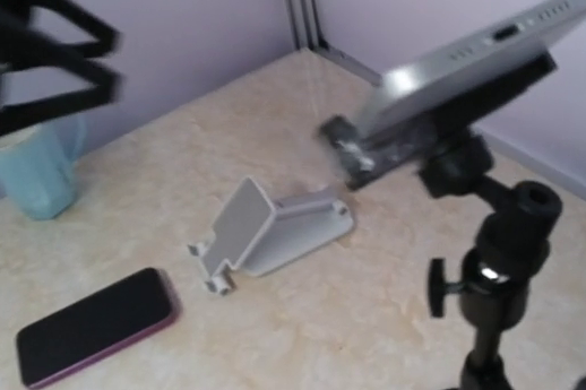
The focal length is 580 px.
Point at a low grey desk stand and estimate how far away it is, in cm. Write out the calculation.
Pixel: (293, 230)
Edge pixels: (195, 256), (331, 188)
Size in pixels = sqrt((331 - 195)^2 + (256 - 188)^2) = 152 px
True size ≈ 14.3 cm
Distance = focal length * true size / size in pixels = 580 * 14.3 / 152 = 54.6 cm
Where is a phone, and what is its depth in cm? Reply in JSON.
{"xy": [135, 308], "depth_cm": 47.6}
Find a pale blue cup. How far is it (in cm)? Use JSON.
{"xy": [32, 164], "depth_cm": 54.6}
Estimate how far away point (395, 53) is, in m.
0.75
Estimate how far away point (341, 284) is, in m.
0.49
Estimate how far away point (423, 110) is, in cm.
17.7
